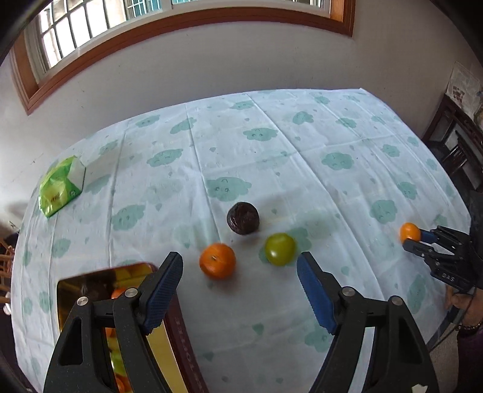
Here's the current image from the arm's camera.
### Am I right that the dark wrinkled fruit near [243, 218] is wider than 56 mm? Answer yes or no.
no

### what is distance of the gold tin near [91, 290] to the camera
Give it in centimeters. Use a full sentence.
In camera coordinates, the gold tin near [91, 290] has a depth of 15.9 cm.

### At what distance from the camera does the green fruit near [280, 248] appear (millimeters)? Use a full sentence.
The green fruit near [280, 248] appears at a camera distance of 187 mm.

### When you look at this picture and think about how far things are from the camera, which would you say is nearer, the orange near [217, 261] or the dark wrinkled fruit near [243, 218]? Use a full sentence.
Between the dark wrinkled fruit near [243, 218] and the orange near [217, 261], the nearer to the camera turns out to be the orange.

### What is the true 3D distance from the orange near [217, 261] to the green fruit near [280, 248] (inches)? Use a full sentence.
The green fruit near [280, 248] lies at a distance from the orange near [217, 261] of about 2.6 in.

